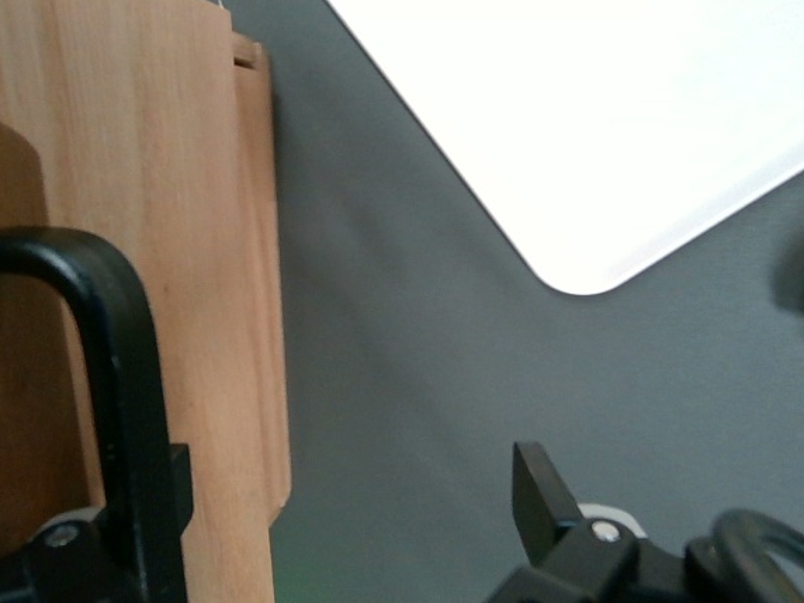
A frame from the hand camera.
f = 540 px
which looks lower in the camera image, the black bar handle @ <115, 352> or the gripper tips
the gripper tips

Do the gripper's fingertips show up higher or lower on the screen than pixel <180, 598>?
higher

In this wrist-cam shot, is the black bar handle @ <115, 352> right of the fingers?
no

